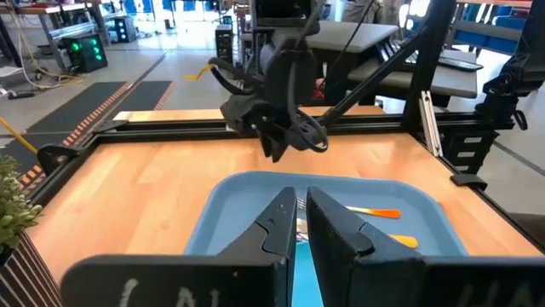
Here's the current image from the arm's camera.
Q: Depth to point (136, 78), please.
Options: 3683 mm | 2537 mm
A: 3683 mm
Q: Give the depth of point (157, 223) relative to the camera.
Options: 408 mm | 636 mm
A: 408 mm
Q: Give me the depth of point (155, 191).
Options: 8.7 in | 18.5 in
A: 18.5 in
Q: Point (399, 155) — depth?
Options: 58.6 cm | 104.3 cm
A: 58.6 cm
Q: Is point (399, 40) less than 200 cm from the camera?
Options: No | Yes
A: Yes
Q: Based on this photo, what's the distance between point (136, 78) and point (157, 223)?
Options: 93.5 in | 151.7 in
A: 151.7 in
